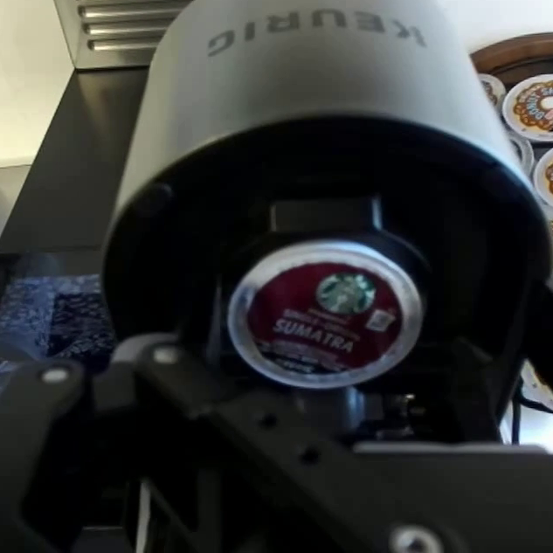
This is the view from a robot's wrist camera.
**Question:** Can you estimate how wide the round pod at (326,314) actually is?
Options: 20.8 cm | 8.1 cm | 5.0 cm | 13.0 cm
**Answer:** 5.0 cm

**Question:** Need depth of the round pod at (326,314) from the camera.
Options: 16.5 cm | 27.3 cm
**Answer:** 16.5 cm

